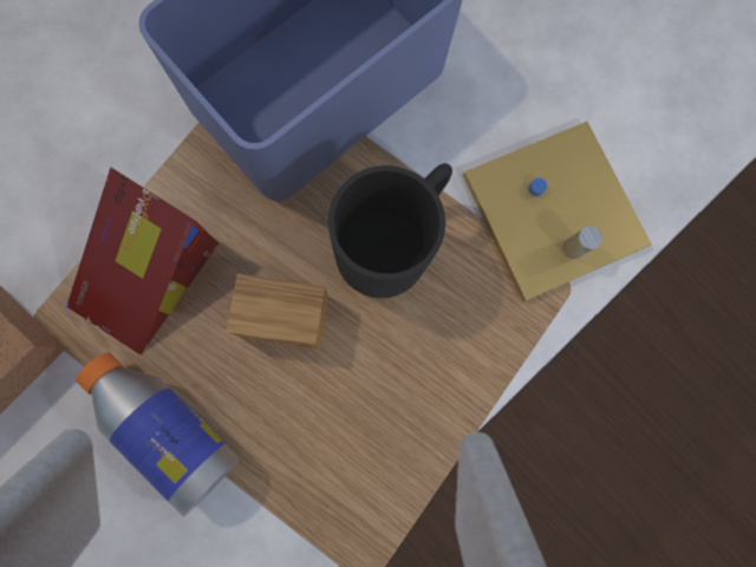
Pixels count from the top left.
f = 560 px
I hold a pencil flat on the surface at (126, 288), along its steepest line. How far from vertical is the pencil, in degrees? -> 57
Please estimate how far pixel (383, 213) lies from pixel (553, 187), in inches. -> 5.7
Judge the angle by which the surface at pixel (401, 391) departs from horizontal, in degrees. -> 0
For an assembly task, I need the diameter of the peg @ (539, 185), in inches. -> 0.5
